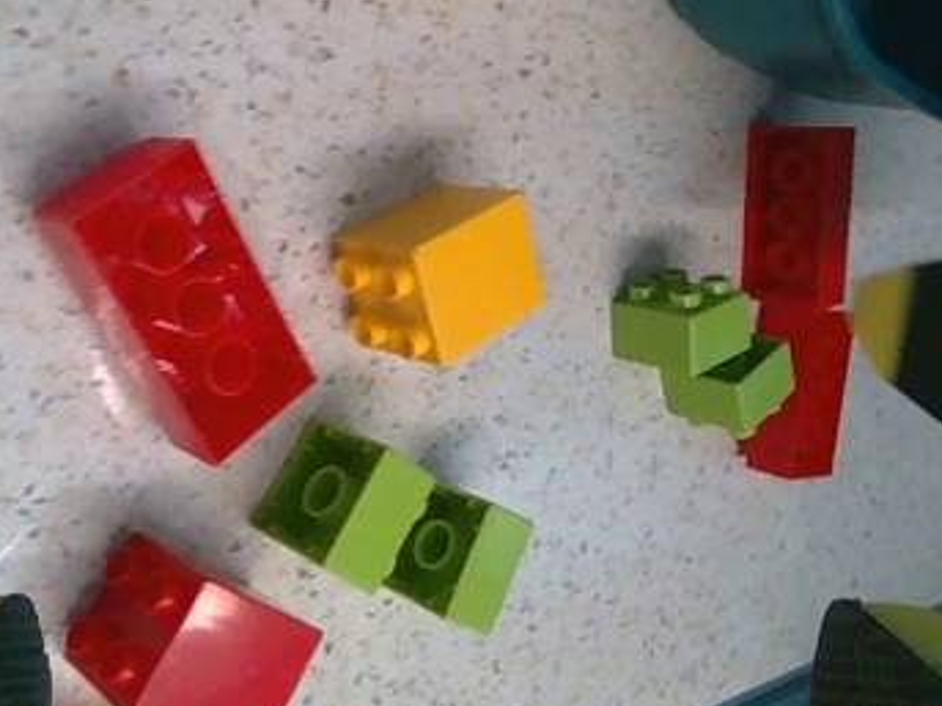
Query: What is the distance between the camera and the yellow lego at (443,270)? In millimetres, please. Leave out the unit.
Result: 255
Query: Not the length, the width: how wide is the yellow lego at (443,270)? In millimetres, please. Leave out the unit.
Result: 50
